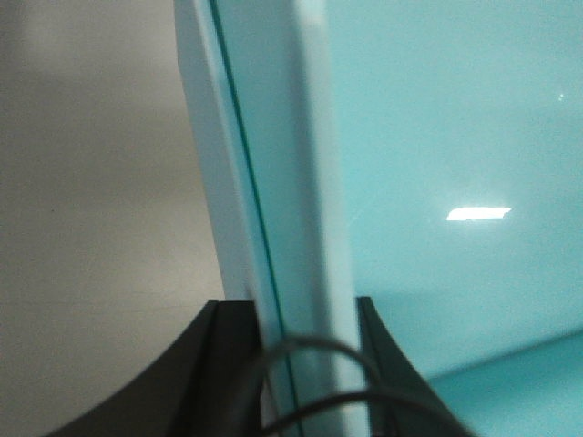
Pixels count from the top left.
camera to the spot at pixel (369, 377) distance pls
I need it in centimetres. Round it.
8 centimetres.
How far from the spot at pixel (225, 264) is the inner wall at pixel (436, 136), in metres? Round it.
0.11 metres.
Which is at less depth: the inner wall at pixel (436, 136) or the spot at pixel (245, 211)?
The spot at pixel (245, 211).
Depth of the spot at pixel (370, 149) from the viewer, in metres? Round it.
0.16 metres.
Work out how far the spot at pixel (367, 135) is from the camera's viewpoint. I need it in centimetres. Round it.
16 centimetres.
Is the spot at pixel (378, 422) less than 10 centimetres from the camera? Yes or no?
Yes.
